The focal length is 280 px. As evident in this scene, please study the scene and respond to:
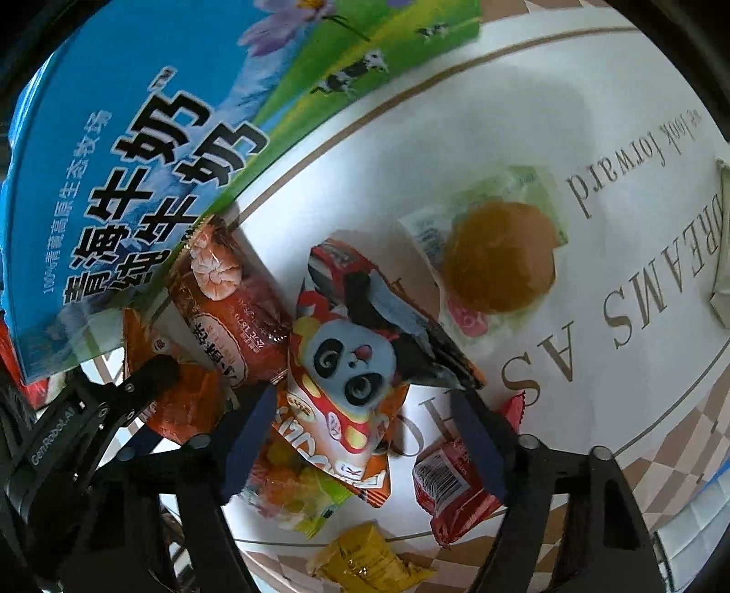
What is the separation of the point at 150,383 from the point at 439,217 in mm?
153

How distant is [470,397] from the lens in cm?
9.2

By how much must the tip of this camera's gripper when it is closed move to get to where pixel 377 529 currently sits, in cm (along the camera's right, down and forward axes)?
(0.8, 10.0, 0.7)

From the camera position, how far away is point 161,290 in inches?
5.67

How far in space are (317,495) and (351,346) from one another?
0.09 m

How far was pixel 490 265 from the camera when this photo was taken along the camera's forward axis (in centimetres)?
7.7

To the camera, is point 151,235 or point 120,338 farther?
point 120,338

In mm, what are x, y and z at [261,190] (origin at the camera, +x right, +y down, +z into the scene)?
(-46, -55, 115)

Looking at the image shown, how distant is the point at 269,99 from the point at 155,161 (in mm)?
43

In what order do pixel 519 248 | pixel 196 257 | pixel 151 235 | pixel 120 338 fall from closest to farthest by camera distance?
pixel 519 248
pixel 151 235
pixel 196 257
pixel 120 338

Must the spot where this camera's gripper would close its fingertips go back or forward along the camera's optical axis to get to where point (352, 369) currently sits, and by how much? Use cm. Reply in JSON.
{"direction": "back", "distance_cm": 4.2}

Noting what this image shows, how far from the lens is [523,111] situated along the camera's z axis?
79 millimetres

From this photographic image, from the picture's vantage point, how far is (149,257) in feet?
0.36

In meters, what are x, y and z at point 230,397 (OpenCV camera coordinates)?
(-0.069, 0.046, 0.132)

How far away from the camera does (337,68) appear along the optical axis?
72 millimetres

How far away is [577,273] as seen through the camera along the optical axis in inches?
3.42

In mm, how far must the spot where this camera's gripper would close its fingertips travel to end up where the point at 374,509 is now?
78

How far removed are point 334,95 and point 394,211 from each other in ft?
0.18

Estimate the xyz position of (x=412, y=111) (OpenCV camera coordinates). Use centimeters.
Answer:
(2.0, -8.0, 9.2)

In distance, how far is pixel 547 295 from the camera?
92 millimetres

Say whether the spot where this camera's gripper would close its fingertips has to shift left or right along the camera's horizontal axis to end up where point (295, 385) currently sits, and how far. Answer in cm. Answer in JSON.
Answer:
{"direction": "left", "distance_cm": 2.6}

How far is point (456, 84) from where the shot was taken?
84mm

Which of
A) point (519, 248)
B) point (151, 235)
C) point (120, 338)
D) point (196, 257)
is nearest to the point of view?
point (519, 248)

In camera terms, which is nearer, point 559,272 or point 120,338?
point 559,272

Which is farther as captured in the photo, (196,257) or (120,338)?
(120,338)

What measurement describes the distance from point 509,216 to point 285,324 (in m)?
0.10

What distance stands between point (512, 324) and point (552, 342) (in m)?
0.02
